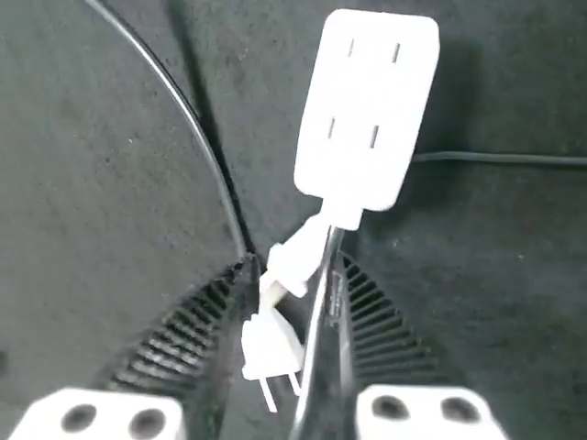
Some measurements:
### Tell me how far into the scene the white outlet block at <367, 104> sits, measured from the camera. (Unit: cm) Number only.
10.6

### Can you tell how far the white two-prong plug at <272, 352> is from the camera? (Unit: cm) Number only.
14.6

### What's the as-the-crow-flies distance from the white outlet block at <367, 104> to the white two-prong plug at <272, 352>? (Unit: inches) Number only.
3.5

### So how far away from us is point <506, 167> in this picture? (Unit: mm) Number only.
120

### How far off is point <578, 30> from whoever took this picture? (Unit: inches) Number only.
4.2

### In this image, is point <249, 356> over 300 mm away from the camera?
Nope

